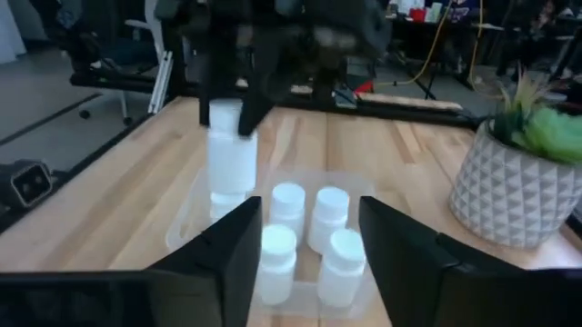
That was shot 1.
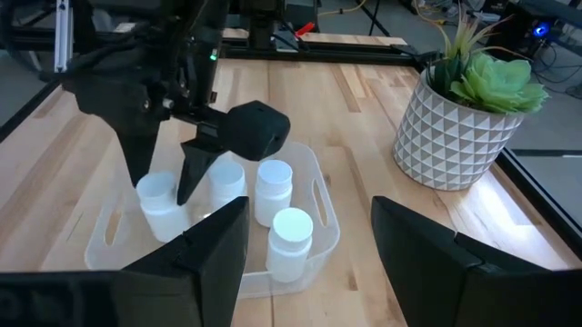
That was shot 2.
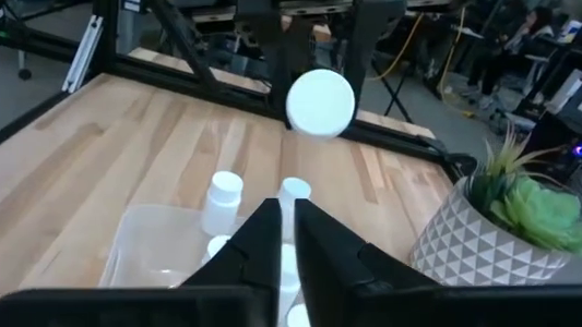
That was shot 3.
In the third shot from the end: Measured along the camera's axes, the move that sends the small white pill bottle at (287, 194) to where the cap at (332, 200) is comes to 47mm to the right, 6mm down and 3mm back.
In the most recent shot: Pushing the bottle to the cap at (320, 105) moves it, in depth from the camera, closer
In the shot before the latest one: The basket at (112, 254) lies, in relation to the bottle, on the left side of it in the image.
